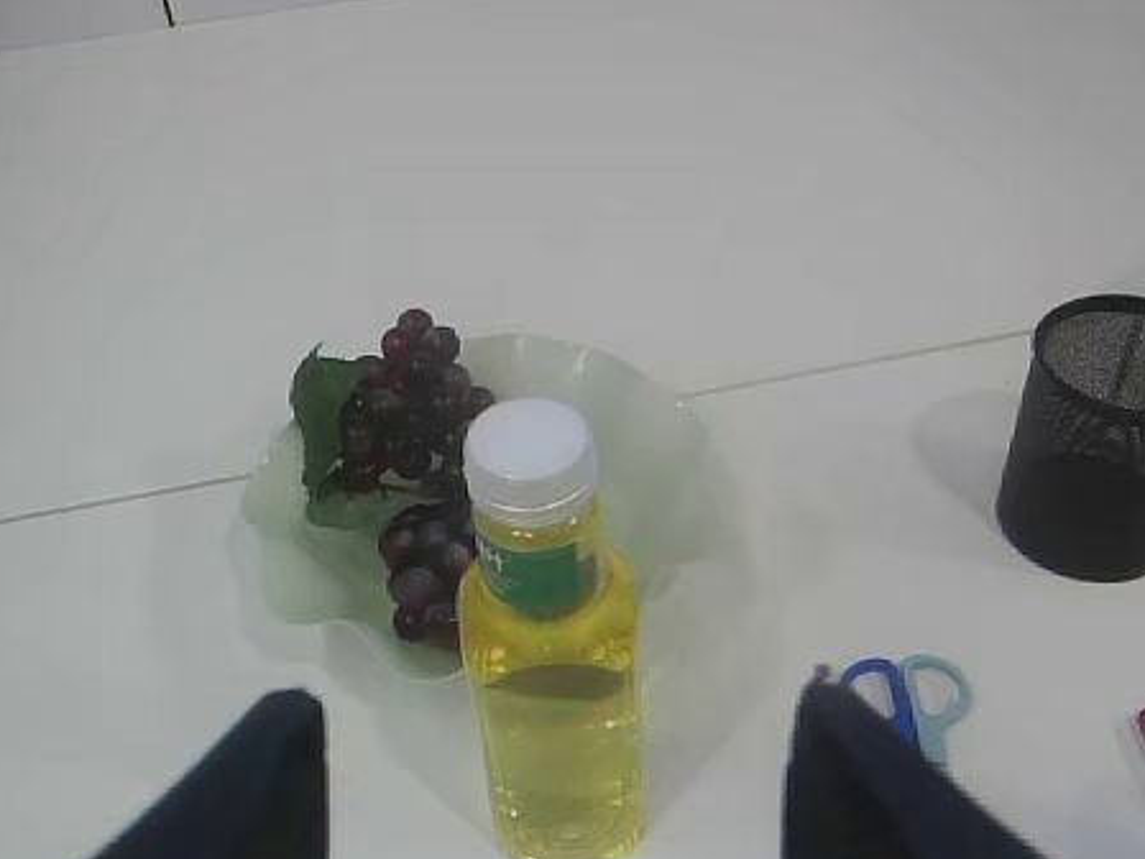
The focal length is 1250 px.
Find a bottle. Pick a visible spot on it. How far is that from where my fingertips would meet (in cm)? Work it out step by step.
Where the fingertips would meet: at (557, 774), depth ≈ 12.0 cm
Bottle: at (545, 599), depth ≈ 39.7 cm
Ahead = object depth − fingertip depth = 39.7 − 12.0 = 27.7 cm
Right of the fingertips ≈ 0.2 cm
Down from the fingertips ≈ 1.8 cm
Total distance = √(ahead² + right² + down²) = √(27.7² + 0.2² + 1.8²) = 27.8 cm
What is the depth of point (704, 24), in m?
1.015
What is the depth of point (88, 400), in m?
0.724
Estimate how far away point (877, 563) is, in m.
0.593
